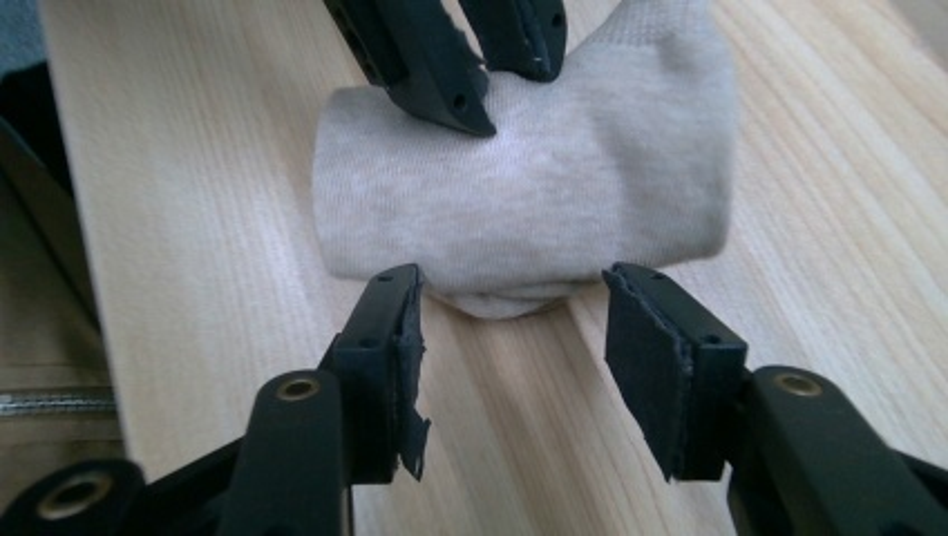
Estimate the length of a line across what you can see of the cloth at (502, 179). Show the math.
Actual span ≈ 8.5 cm
Edges: (317, 238), (735, 106)
Span in the image = √((735 - 317)² + (238 - 106)²) = 438 px
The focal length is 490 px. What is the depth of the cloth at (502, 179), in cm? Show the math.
Distance from the camera = focal length × actual span / span in the image = 490 × 8.5 / 438 = 9.5 cm
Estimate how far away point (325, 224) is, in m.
0.099
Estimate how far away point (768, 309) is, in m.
0.119
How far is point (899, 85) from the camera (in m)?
0.134
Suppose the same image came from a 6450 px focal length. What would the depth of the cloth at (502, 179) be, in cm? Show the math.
Distance from the camera = focal length × actual span / span in the image = 6450 × 8.5 / 438 = 125.2 cm
